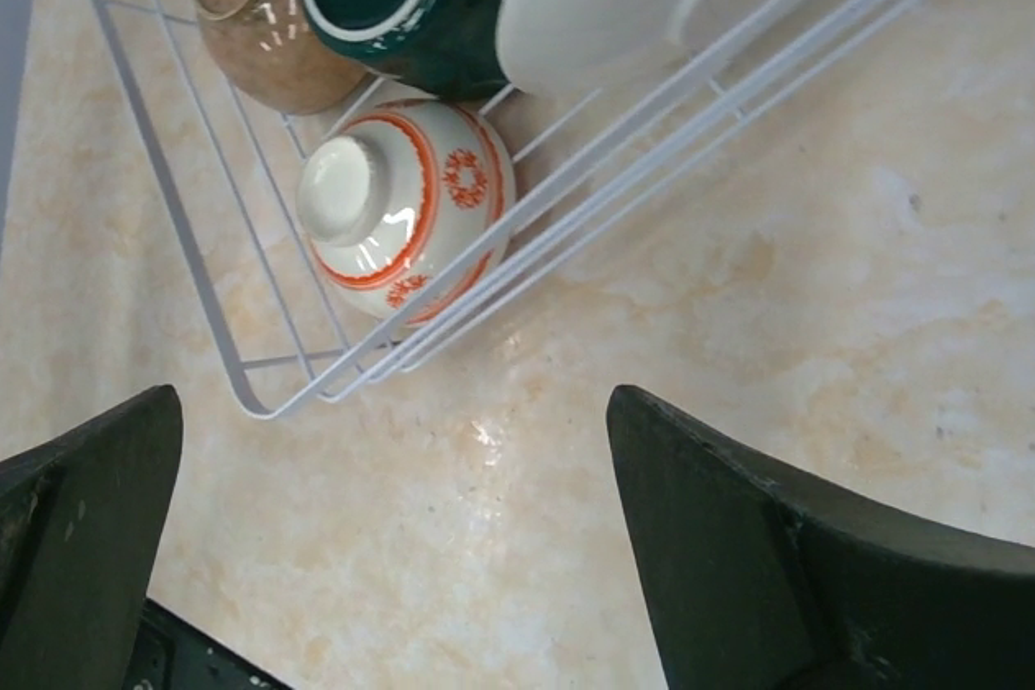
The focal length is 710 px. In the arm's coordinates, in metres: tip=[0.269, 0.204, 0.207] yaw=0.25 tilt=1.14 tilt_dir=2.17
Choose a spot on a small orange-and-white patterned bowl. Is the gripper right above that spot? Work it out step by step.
Small orange-and-white patterned bowl: pixel (405, 189)
Where the gripper would land: (673, 404)
Offset right in the picture ≈ -0.084 m
Offset up in the picture ≈ 0.091 m
Picture right, in the arm's axes = (cos(yaw), sin(yaw)) = (cos(0.25), sin(0.25)) = (0.969, 0.247)
Picture up, in the arm's axes = (-sin(yaw), cos(yaw)) = (-0.247, 0.969)
Move = offset right × picture right + offset up × picture up = -0.084 × (0.969, 0.247) + 0.091 × (-0.247, 0.969) = (-0.104, 0.067) m
Target = tip + move = (0.269, 0.204) + (-0.104, 0.067) = (0.165, 0.271) m
Distance to move = √((-0.104)² + 0.067²) = 0.124 m
Lined up (within 0.02 m)? 0.124 ≥ 0.02, so no
